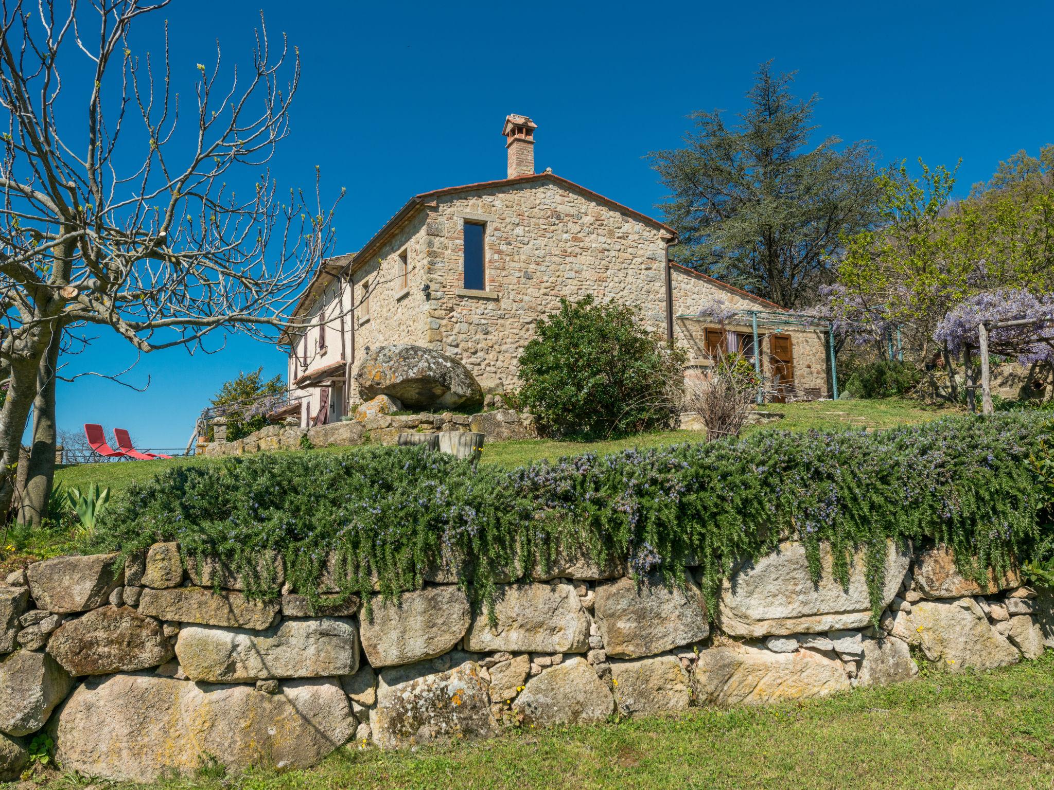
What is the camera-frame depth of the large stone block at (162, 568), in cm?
366.6
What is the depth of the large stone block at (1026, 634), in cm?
474.2
